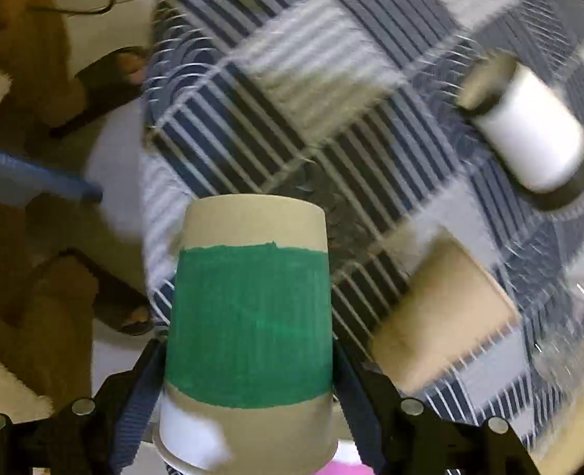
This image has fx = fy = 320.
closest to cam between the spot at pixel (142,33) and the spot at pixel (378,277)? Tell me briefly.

The spot at pixel (378,277) is the nearer one.

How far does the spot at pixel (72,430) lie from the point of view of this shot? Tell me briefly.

5.3 cm from the camera.

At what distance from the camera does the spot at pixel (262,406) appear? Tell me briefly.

It's roughly 8.2 cm from the lens.

